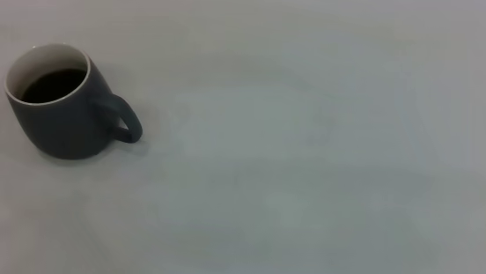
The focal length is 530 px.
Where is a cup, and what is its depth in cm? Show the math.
Pixel: (62, 125)
Edge pixels: (30, 139), (103, 78)
Span in pixels = √((103 - 30)² + (139 - 78)²) = 95 px
Physical span ≈ 9.9 cm
Depth = focal length × physical span / span in pixels = 530 × 9.9 / 95 = 55.2 cm
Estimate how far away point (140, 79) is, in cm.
63.4
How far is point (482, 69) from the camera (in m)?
0.641
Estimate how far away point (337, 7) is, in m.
0.695
